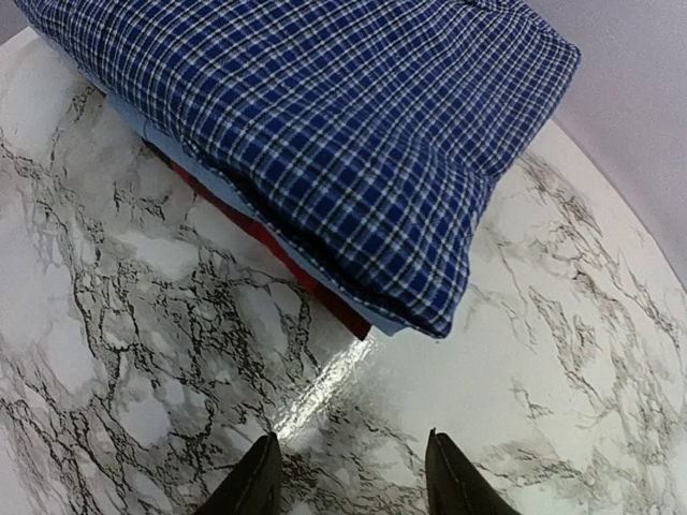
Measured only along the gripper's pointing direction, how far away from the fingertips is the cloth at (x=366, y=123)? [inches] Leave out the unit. 1.7
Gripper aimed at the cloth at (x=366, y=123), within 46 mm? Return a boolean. false
